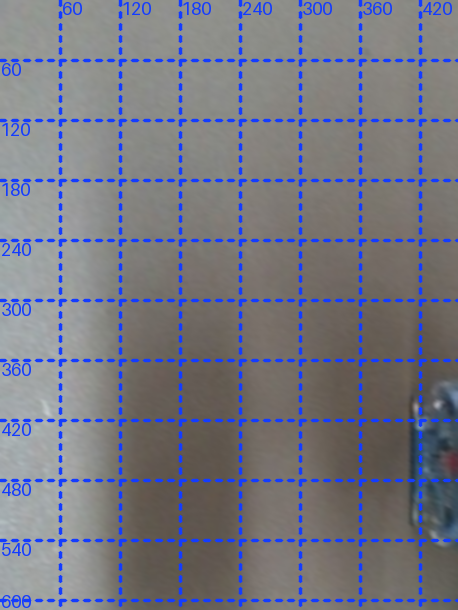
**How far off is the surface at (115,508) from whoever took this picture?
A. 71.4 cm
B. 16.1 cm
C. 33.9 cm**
B

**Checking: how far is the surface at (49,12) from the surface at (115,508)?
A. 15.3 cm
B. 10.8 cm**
B

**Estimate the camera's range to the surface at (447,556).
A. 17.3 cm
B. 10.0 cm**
A

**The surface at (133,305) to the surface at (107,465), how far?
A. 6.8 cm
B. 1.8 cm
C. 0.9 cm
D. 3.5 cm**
D

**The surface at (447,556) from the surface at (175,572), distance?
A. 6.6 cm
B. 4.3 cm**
A

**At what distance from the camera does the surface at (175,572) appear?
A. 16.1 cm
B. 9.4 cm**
A

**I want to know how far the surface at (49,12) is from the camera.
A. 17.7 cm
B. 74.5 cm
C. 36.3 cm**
A

